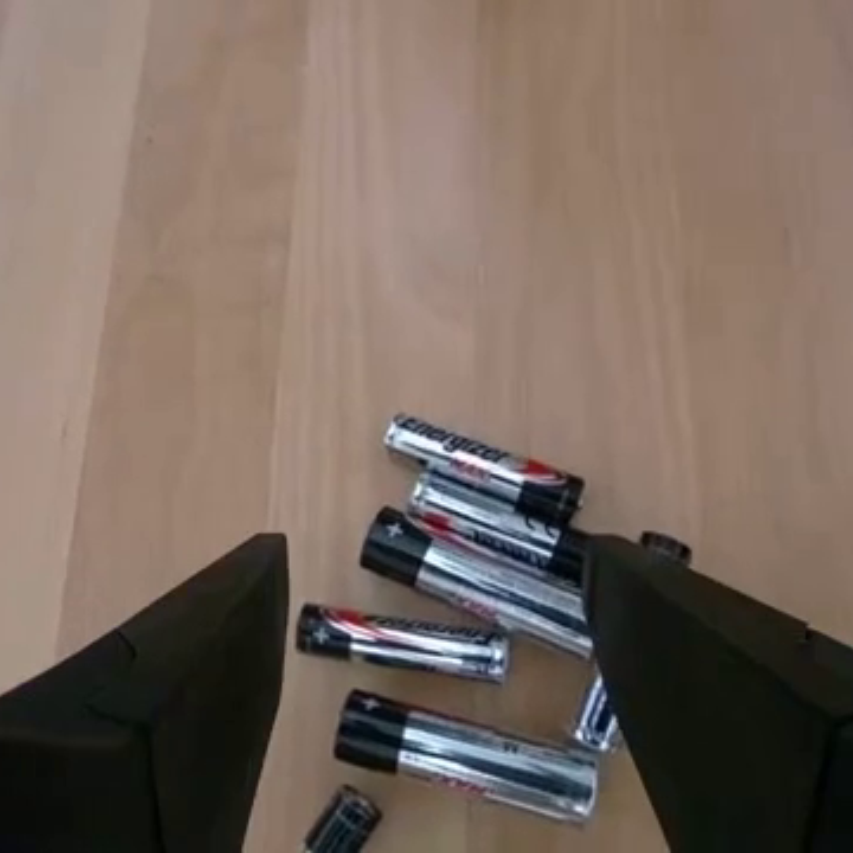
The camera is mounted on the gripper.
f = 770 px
The span of the silvery battery near (394, 738) from edge to edge is 0.011 m.
The object referred to as the silvery battery near (394, 738) is roughly 0.049 m long.
As the crow flies, the silvery battery near (394, 738) to the small dark battery near (347, 821) is 0.019 m.
The picture puts the silvery battery near (394, 738) at a depth of 0.146 m.
The distance between the camera and the small dark battery near (347, 821) comes out to 0.147 m.
